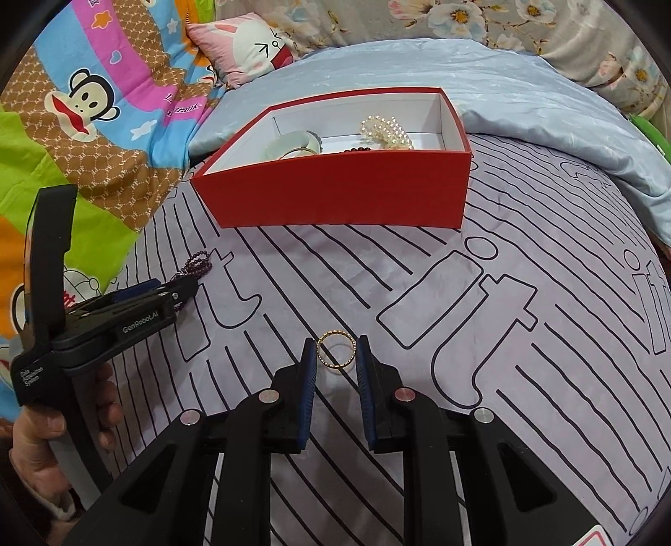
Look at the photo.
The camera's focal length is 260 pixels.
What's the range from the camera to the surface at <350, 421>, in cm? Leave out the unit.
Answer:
12.7
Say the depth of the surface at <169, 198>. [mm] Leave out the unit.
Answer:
332
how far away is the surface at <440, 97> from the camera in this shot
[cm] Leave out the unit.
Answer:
23.0
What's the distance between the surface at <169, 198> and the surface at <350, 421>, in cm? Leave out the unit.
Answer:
39.7
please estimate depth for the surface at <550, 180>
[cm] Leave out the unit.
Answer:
19.0
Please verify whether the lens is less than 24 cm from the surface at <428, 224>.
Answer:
yes
